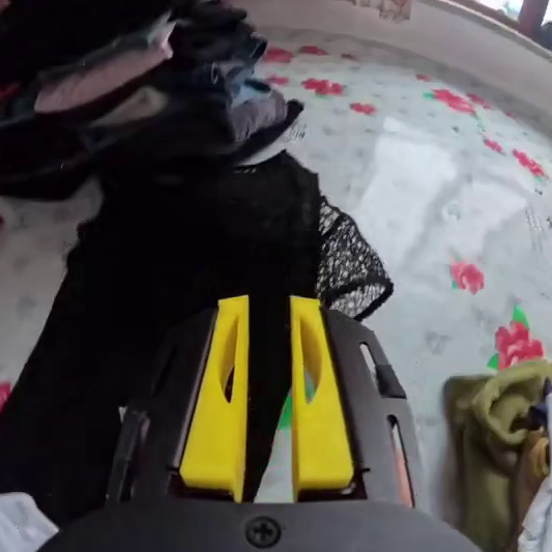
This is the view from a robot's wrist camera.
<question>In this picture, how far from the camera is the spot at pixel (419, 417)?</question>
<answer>Around 0.346 m</answer>
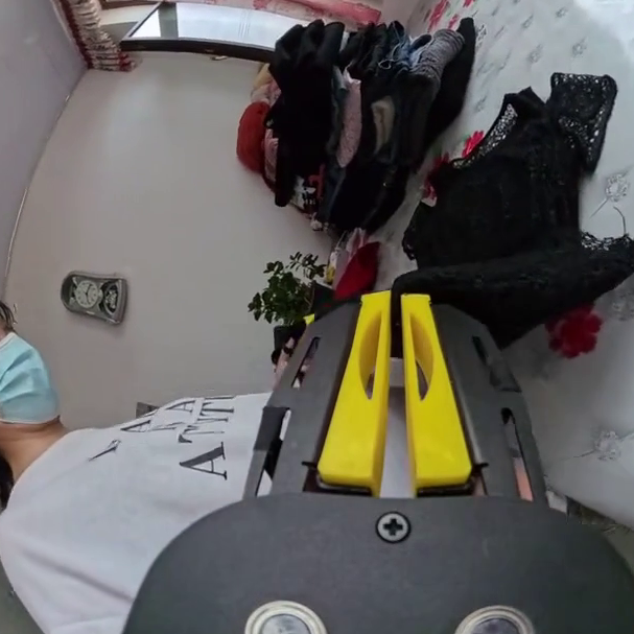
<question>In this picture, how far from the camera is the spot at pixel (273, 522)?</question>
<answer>Around 0.051 m</answer>
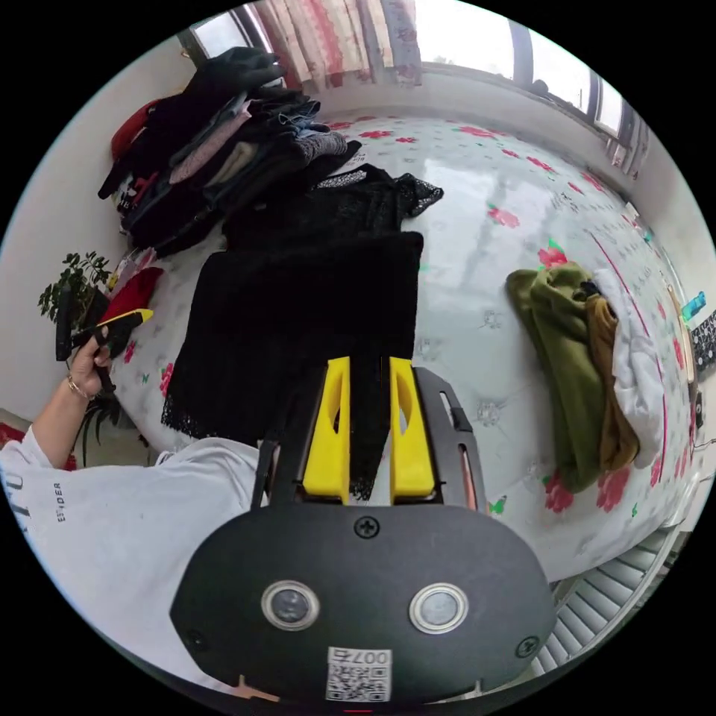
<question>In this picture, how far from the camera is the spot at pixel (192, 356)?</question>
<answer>Around 0.322 m</answer>
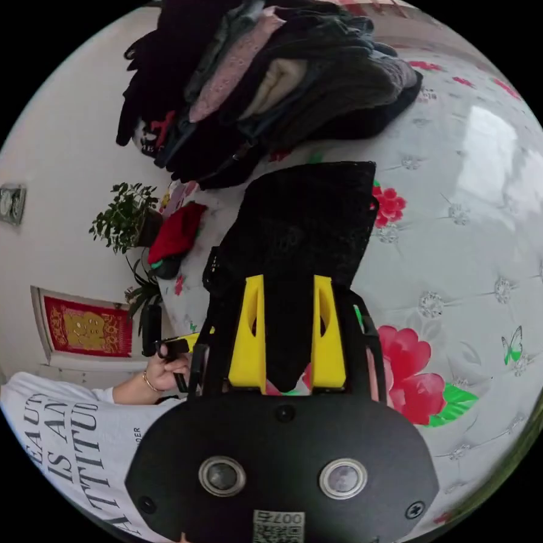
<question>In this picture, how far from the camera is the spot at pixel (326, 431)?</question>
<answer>Around 0.035 m</answer>
